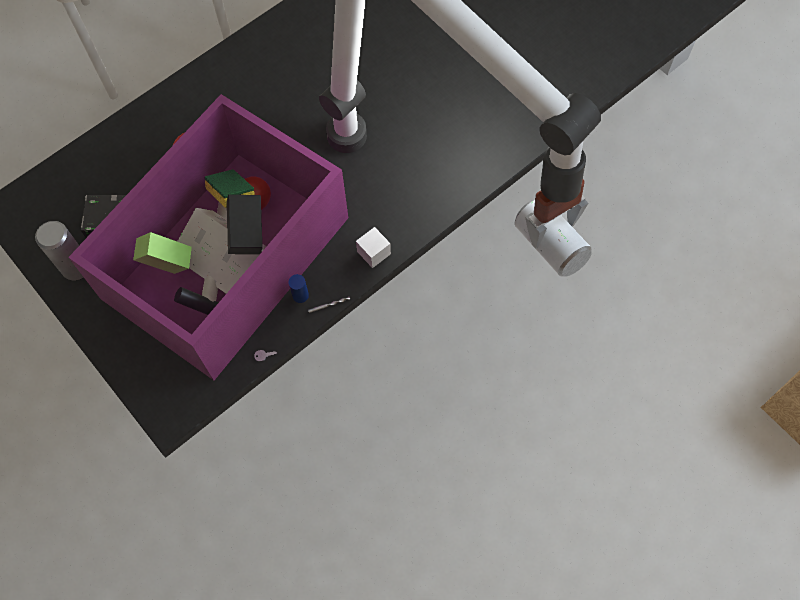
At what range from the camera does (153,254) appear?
1556mm

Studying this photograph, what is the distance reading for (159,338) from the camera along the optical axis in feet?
5.306

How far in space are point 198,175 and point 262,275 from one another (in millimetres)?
279

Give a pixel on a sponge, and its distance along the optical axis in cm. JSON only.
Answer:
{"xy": [227, 185], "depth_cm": 164.6}

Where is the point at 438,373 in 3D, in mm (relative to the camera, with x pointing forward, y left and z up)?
(2540, -102, -196)

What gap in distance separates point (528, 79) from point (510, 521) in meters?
1.413

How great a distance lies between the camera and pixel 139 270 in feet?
5.564

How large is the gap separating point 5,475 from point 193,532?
1.695 ft

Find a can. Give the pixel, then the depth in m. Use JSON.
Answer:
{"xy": [557, 243], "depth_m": 1.483}

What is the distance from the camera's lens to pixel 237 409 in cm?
250.9

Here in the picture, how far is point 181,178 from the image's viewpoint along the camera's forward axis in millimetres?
1657

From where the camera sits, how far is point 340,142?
1758mm

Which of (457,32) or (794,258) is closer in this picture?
(457,32)

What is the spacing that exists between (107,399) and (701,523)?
5.115ft

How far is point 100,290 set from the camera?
1595 millimetres

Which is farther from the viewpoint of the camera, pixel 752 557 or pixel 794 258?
pixel 794 258

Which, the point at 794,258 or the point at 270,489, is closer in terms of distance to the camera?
the point at 270,489

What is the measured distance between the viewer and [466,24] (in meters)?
1.250

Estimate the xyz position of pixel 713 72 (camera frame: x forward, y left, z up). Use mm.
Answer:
(2903, -953, 692)
